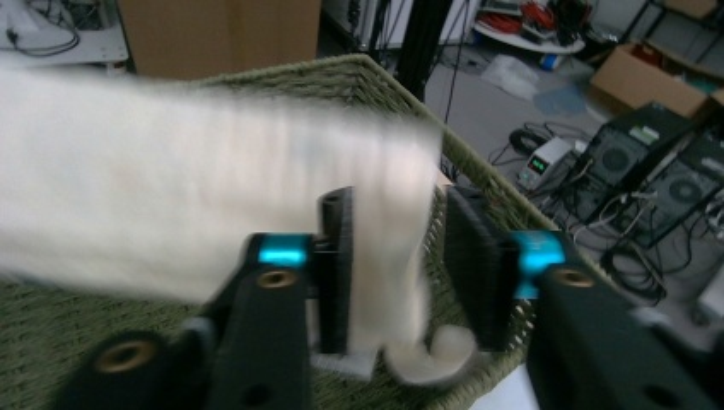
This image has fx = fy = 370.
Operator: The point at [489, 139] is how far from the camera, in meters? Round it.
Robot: roughly 1.7 m
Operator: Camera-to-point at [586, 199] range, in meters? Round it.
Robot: roughly 1.4 m
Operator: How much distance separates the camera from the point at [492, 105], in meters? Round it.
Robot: roughly 2.0 m
